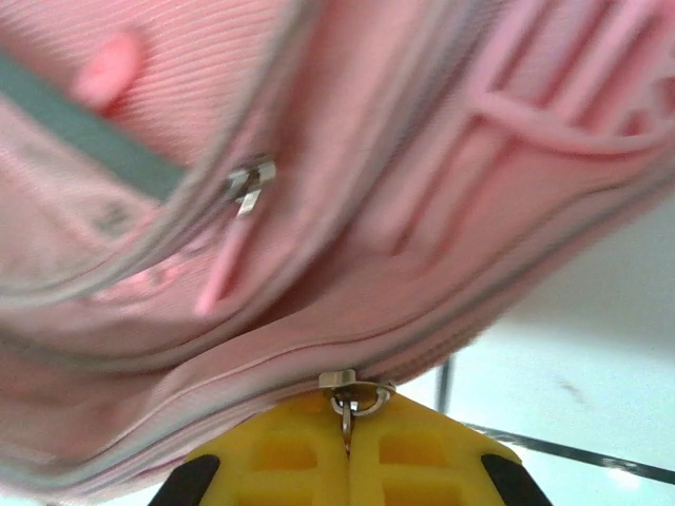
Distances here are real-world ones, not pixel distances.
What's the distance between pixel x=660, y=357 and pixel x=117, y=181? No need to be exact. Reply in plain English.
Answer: Straight line: 15cm.
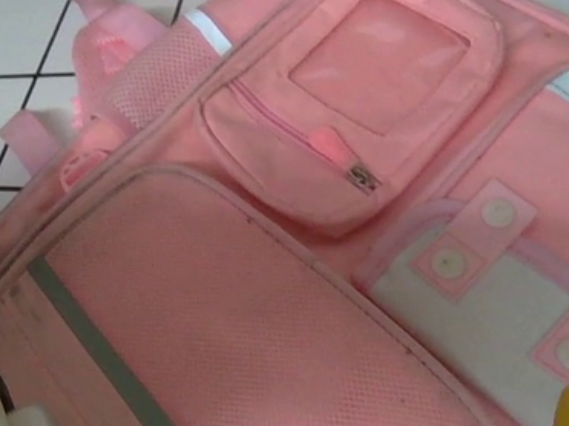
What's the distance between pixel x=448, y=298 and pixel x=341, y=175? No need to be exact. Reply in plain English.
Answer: Straight line: 8cm.
